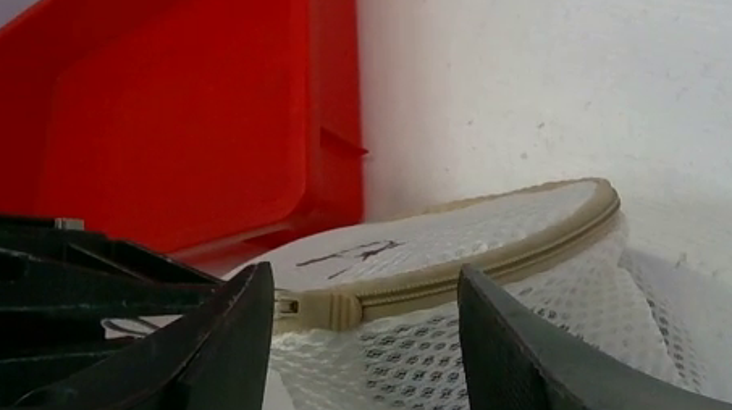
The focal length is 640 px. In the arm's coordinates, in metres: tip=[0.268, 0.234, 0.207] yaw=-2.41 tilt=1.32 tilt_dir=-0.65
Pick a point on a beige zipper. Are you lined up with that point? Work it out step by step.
Beige zipper: at (341, 309)
Where the gripper would land if lowered vertically: (413, 277)
Error right in the picture ≈ -0.015 m
Error up in the picture ≈ -0.008 m
Picture right, in the arm's axes = (cos(yaw), sin(yaw)) = (cos(-2.41), sin(-2.41)) = (-0.744, -0.668)
Picture up, in the arm's axes = (-sin(yaw), cos(yaw)) = (0.668, -0.744)
Move = error right * picture right + error up * picture up = -0.015 * (-0.744, -0.668) + (-0.008) * (0.668, -0.744) = (0.006, 0.016) m
Target = tip + move = (0.268, 0.234) + (0.006, 0.016) = (0.274, 0.250) m
Length of the move = sqrt(0.006^2 + 0.016^2) = 0.017 m
Lined up (within 0.02 m)? 0.017 < 0.02, so yes
